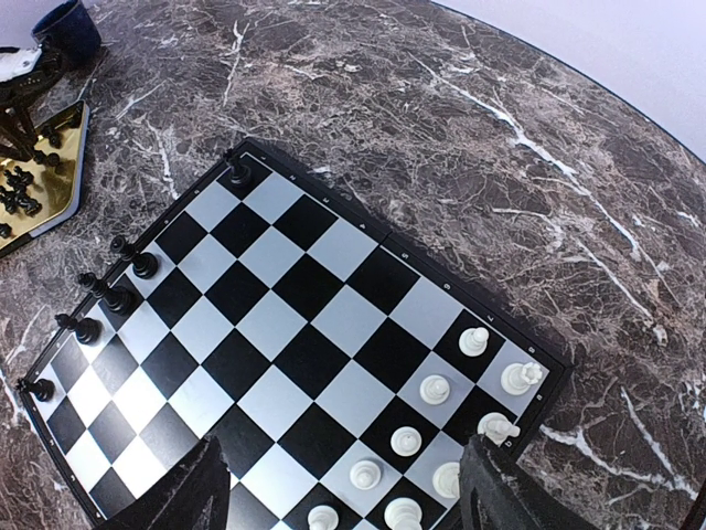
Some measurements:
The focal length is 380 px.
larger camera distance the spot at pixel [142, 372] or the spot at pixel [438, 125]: The spot at pixel [438, 125]
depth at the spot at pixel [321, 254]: 23.3 cm
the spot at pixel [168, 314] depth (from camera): 22.4 cm
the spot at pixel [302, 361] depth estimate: 20.7 cm
